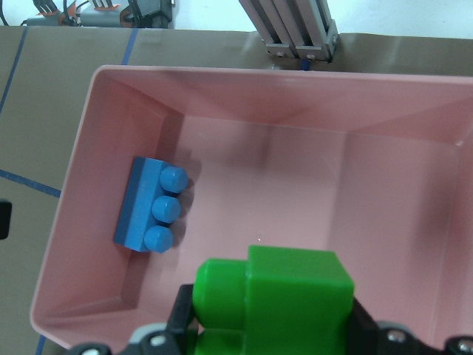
The blue block located at 150,207 lies, in relation to the green block located at 284,299, on the left side of it in the image.
the green block located at 284,299 is the destination; in depth from the camera, the blue block located at 150,207 goes closer
In image terms, the vertical direction the blue block located at 150,207 must move to reach the green block located at 284,299 is down.
